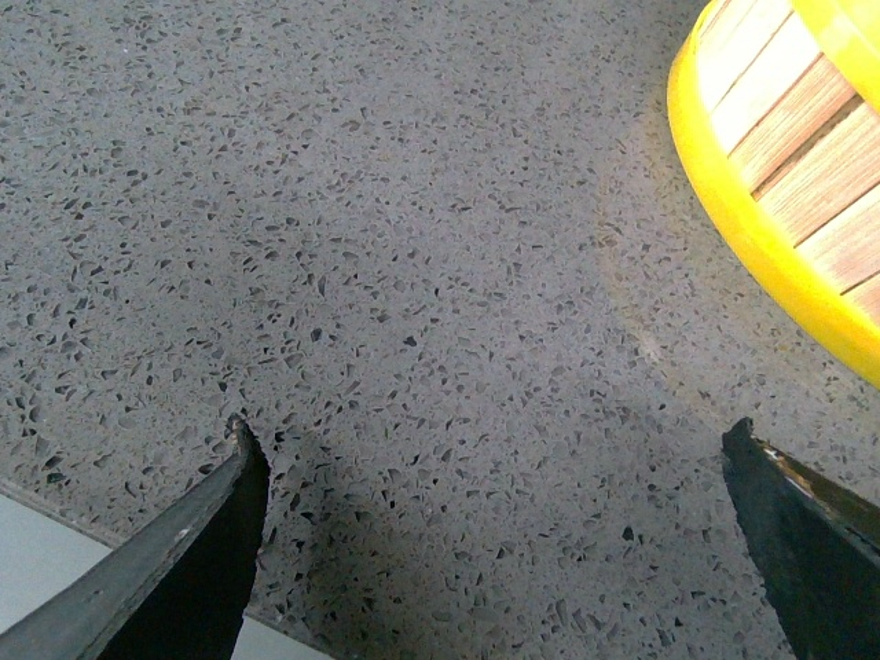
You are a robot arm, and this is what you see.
The horizontal offset in the image from the tool tip to the steamer basket seen at <774, 81> is 86 mm right.
On the wrist cam picture, the steamer basket seen at <774, 81> is away from where the fingers aim, vertically, by 55 mm up.
